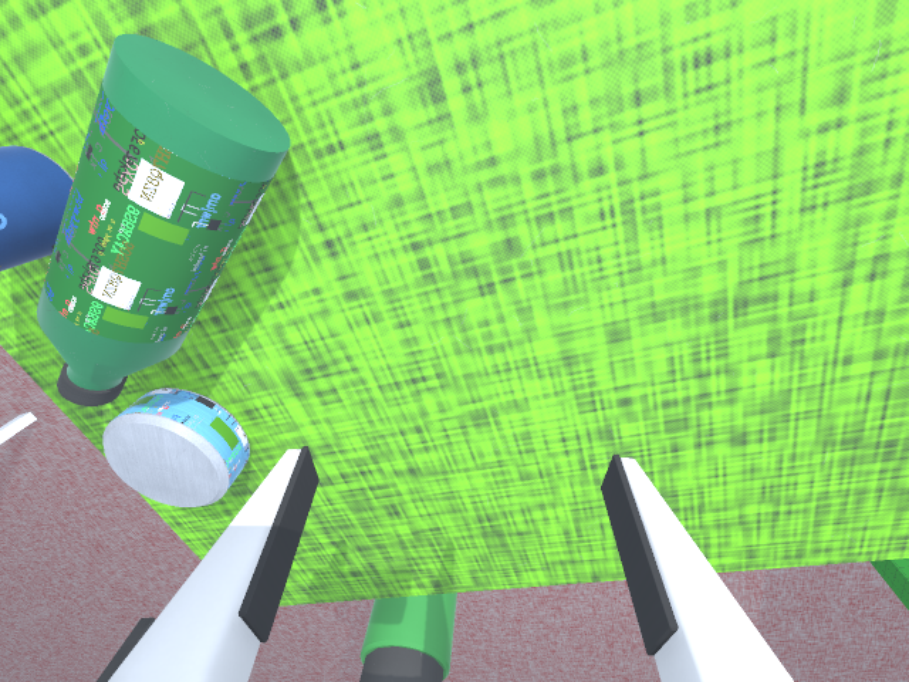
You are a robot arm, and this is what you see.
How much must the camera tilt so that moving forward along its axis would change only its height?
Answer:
Roughly 30°
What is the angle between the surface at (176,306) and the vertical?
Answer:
Roughly 27°
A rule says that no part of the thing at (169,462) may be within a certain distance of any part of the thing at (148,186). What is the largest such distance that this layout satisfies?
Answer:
Roughly 0.012 meters
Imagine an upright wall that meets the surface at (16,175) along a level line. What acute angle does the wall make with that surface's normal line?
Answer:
Roughly 90°
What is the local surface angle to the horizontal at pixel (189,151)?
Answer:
Roughly 27°
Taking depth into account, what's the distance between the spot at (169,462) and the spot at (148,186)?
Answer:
Roughly 0.194 meters
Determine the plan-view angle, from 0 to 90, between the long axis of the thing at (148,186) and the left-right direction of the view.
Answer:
Roughly 50°
